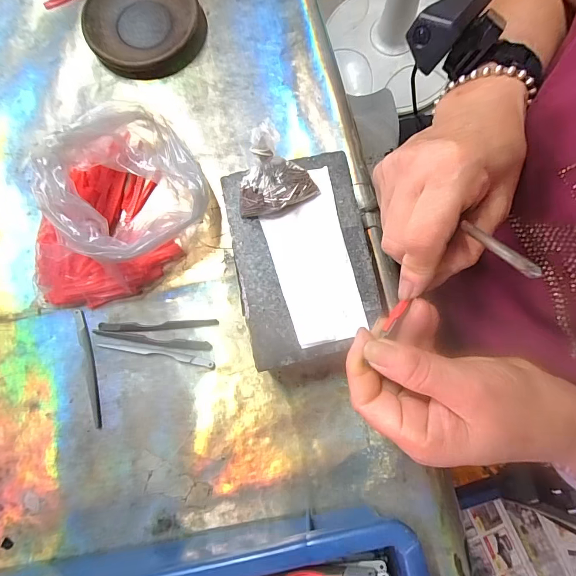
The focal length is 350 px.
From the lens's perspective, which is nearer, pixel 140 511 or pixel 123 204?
pixel 140 511

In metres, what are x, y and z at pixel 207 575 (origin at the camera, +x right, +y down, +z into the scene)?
(-0.048, 0.172, 0.209)

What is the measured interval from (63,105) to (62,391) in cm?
27.8

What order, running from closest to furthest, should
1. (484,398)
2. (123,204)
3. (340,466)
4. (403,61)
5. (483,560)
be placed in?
1. (484,398)
2. (340,466)
3. (123,204)
4. (483,560)
5. (403,61)

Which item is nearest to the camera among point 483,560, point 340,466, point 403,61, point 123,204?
point 340,466

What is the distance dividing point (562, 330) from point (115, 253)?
1.042 feet

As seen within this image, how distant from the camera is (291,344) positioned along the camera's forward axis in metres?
0.246

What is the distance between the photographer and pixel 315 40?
0.352 m

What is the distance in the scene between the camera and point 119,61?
339 mm

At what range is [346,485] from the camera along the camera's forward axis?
11.22 inches

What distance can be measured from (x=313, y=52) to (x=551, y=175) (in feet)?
0.844

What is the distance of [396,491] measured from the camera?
28.3 cm

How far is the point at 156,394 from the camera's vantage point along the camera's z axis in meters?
0.300

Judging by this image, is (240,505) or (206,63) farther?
(206,63)

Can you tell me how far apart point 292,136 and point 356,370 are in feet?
0.795

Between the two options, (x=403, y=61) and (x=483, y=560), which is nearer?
(x=483, y=560)

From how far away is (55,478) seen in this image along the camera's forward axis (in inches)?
11.33

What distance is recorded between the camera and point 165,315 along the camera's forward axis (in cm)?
31.0

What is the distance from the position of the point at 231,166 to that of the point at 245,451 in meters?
0.258

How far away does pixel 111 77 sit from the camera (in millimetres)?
354

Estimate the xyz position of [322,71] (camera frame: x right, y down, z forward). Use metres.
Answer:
(0.035, -0.214, 0.346)

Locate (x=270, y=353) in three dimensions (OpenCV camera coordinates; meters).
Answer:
(-0.012, 0.046, 0.245)

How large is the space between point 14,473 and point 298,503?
0.237 meters
